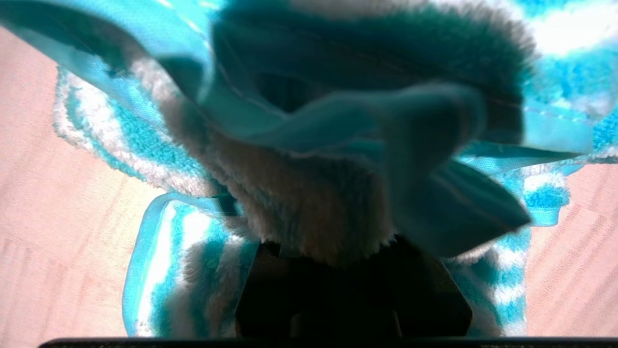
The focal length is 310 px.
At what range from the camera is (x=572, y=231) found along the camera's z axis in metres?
0.156

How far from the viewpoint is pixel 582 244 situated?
0.510 feet

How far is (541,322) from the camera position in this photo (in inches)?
6.47

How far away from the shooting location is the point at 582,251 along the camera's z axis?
6.13 inches

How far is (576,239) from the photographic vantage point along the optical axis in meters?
0.156

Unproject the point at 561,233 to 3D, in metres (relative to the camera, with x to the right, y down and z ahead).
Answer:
(0.128, 0.030, 0.157)

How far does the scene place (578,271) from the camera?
0.514ft

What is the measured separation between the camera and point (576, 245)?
15.6 cm

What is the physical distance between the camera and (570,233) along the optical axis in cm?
15.6

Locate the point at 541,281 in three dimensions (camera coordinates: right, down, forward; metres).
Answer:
(0.121, 0.056, 0.162)

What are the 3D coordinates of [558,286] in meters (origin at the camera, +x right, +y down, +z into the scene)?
(0.129, 0.058, 0.160)

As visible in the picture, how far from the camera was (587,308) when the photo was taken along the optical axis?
159 mm
